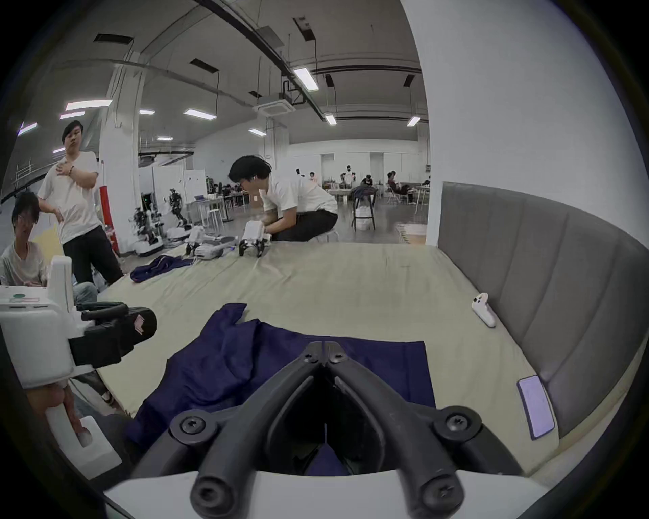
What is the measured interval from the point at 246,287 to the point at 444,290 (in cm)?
73.4

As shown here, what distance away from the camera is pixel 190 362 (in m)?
0.35

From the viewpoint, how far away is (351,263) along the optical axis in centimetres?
86.0

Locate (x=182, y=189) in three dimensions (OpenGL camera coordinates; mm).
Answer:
(-3996, 1982, -4189)

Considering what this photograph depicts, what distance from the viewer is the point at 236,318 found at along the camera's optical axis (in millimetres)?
493

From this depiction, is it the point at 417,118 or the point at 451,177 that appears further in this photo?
the point at 417,118

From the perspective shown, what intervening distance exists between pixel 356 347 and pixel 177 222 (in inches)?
187.30

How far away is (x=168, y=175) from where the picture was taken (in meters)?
3.74

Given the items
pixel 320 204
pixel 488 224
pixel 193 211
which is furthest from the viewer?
pixel 193 211

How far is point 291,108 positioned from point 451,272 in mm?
6313

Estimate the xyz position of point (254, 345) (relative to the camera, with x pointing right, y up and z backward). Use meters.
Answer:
(-0.167, -0.205, -0.412)

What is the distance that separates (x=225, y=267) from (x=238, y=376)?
666 millimetres

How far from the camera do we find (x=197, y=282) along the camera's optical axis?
0.73 m

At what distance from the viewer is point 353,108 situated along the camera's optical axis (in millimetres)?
6724

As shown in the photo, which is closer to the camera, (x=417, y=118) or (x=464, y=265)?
(x=464, y=265)

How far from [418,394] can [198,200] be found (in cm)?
563.7

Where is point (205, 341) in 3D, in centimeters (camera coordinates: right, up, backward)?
(-31.6, -21.6, -41.7)

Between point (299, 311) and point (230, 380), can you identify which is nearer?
point (230, 380)

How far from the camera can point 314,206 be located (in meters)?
1.31

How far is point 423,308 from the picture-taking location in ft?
1.72

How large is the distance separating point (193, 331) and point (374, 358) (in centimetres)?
50.4

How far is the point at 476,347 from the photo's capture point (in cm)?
35.0

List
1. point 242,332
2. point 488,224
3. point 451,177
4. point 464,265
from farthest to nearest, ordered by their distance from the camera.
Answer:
1. point 451,177
2. point 464,265
3. point 488,224
4. point 242,332
